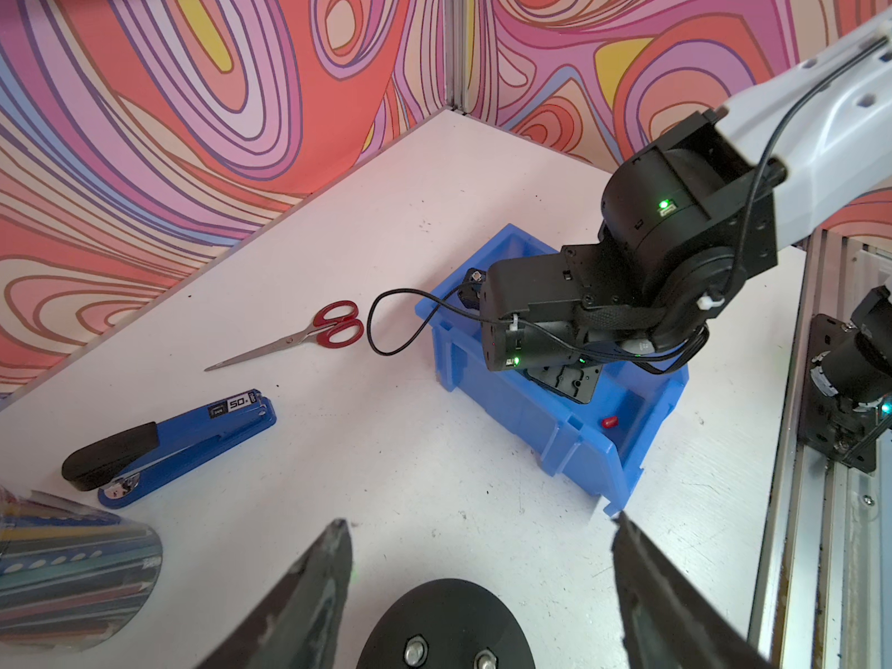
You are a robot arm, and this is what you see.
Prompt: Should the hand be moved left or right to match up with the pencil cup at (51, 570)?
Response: left

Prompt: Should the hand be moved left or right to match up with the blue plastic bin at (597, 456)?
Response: right

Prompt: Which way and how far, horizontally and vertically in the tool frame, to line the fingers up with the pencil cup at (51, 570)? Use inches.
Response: To center the pencil cup at (51, 570) on the tool axis, the gripper moves 10.7 inches left and 5.8 inches down.

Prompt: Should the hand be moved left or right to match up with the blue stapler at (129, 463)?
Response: left

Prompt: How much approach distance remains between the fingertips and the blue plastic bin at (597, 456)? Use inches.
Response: 6.4 inches ahead.

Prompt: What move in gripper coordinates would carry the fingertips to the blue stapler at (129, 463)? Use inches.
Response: The hand-frame displacement from the fingertips to the blue stapler at (129, 463) is 12.0 inches left, 6.2 inches down and 7.0 inches forward.

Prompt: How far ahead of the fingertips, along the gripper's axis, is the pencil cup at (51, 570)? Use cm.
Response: Approx. 8.5 centimeters.

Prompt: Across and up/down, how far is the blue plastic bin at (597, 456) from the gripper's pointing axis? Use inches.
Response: It's 3.7 inches right and 5.2 inches down in the gripper's frame.

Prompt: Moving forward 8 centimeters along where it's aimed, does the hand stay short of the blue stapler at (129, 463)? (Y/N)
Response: Y

